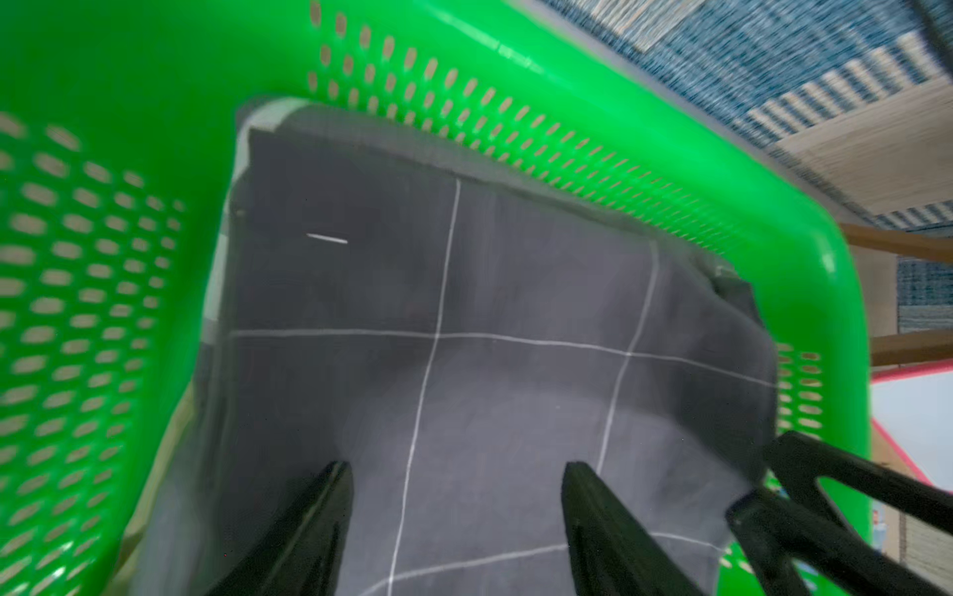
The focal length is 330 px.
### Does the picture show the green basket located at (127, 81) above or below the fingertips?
above

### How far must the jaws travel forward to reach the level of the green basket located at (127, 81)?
38 mm

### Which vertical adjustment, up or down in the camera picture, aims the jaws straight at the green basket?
up

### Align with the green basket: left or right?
left

